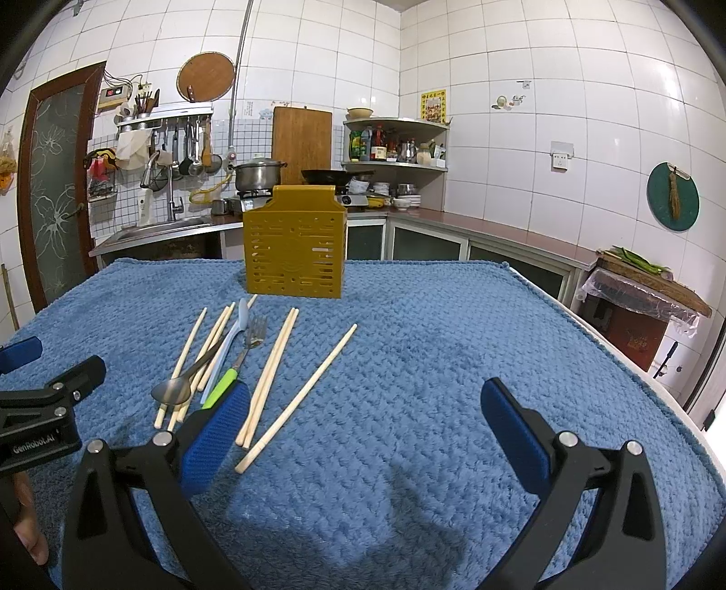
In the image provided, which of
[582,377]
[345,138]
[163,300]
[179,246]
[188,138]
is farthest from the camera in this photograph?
[345,138]

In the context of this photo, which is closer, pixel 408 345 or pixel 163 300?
pixel 408 345

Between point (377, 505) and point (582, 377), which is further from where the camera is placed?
point (582, 377)

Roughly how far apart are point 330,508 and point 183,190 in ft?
5.58

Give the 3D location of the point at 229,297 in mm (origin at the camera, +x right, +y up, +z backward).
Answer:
(-208, 1, -398)

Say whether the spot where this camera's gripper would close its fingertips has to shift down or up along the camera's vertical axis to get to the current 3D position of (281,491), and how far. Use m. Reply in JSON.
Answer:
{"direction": "down", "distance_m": 0.088}

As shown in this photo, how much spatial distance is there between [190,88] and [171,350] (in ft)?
5.60

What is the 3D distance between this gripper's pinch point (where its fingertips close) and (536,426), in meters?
0.08

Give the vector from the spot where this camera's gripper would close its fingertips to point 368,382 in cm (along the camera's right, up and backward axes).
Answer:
(0.3, -4.2, -12.3)

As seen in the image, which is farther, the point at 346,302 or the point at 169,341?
the point at 346,302

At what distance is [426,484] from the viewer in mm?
153

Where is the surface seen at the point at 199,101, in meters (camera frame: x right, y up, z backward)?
(-0.961, 1.155, -1.121)

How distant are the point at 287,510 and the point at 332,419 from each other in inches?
3.41

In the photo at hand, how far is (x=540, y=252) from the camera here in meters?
0.90

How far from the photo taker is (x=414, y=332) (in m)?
0.34

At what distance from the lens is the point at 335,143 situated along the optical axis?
178.3 centimetres

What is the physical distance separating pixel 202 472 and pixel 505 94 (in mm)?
2008

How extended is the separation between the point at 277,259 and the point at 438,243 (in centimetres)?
106.0

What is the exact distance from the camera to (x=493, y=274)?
0.58 m

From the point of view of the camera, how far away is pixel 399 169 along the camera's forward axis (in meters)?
1.99

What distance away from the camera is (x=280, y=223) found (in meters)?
0.38

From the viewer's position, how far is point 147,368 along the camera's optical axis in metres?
0.23

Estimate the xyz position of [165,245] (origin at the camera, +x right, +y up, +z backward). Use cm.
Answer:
(-85.9, 22.8, -97.8)

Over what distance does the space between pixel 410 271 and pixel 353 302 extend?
197mm

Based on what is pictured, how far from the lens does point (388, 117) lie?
1.58 metres

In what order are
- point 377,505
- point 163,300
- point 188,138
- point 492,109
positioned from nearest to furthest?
1. point 377,505
2. point 163,300
3. point 188,138
4. point 492,109

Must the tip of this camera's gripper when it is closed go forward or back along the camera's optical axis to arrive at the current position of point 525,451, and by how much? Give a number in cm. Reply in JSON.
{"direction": "back", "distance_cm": 6.3}
